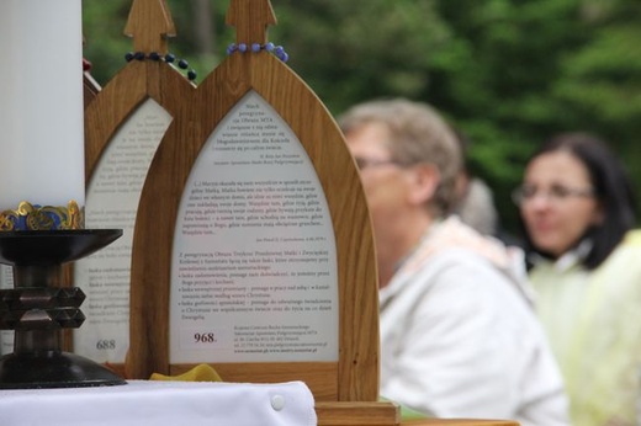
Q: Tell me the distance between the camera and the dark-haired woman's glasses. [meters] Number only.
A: 4.64
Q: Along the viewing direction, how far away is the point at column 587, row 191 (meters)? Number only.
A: 4.57
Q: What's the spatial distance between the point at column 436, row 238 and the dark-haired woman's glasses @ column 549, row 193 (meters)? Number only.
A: 0.85
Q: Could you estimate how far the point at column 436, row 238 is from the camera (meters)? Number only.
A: 3.82
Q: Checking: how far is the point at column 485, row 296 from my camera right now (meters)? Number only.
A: 3.63
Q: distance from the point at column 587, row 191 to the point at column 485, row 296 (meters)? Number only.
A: 0.98
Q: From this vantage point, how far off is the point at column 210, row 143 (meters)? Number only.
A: 2.13
